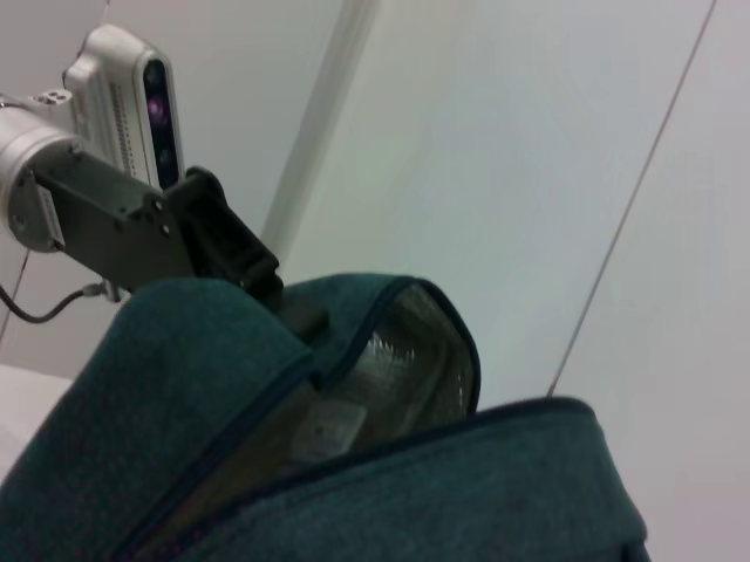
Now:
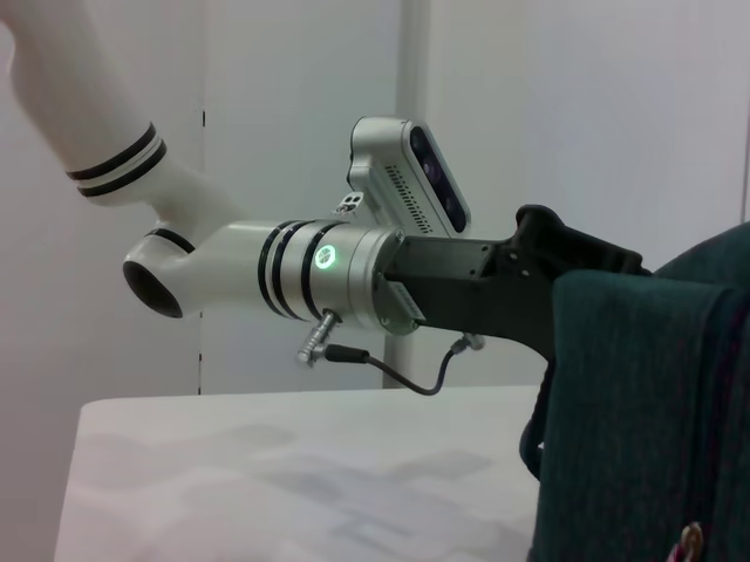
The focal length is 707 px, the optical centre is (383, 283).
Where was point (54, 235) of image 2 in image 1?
out of view
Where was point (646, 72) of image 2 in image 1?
[533, 141]
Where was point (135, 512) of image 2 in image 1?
out of view
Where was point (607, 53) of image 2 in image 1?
[506, 104]
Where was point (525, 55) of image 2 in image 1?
[435, 73]
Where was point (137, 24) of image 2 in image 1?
out of view
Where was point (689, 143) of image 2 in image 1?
[546, 237]
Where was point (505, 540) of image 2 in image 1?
out of view
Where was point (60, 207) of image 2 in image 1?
out of view
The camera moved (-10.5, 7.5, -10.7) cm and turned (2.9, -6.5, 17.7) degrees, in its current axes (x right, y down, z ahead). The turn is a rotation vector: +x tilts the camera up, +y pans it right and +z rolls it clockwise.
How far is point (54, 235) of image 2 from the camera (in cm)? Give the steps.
Match in image 1: out of view, so can't triangulate
Depth: about 121.5 cm
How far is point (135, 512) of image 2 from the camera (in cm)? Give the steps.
Match in image 1: out of view, so can't triangulate
Depth: about 43.0 cm
